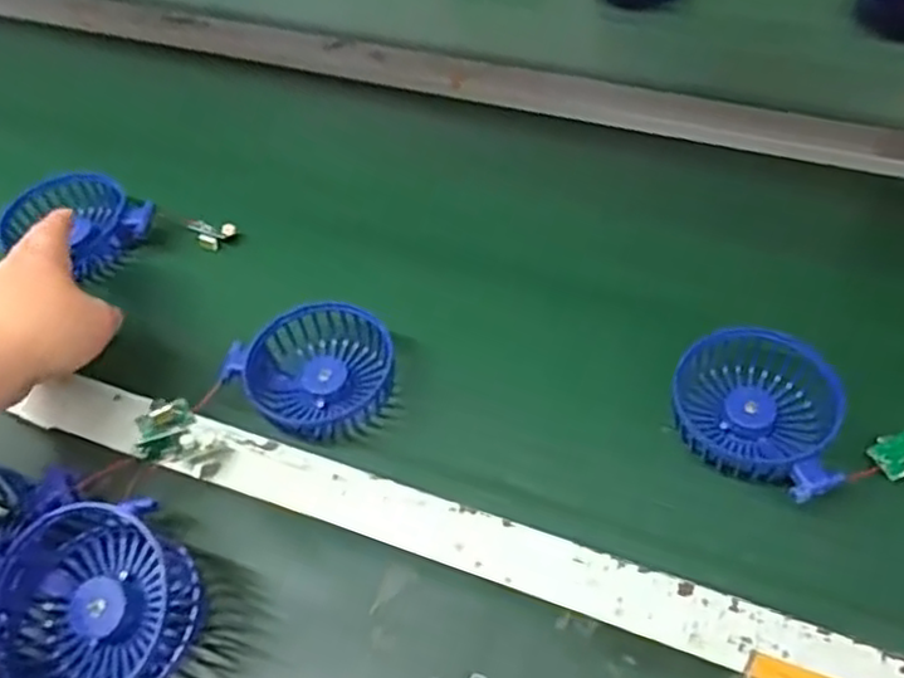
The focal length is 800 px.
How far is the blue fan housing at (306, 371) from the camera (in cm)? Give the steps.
Endpoints: (217, 379), (395, 378)
Real size ≈ 11.2 cm
Size in the image = √((395 − 217)² + (379 − 378)²) = 178 px
Distance from the camera = focal length × real size / size in the image = 800 × 11.2 / 178 = 50.3 cm
